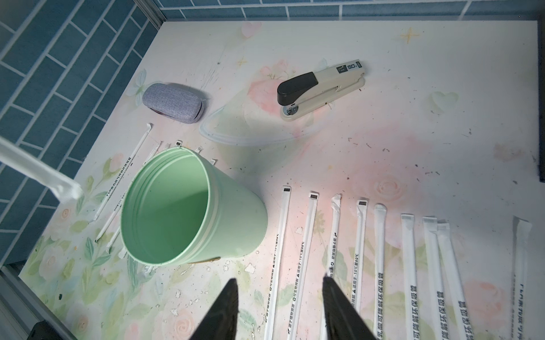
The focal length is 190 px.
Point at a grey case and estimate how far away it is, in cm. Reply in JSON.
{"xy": [173, 102], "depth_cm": 40.6}
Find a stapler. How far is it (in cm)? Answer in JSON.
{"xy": [318, 88], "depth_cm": 31.5}
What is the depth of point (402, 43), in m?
0.346
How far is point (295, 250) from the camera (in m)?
0.288
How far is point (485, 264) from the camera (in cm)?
22.7
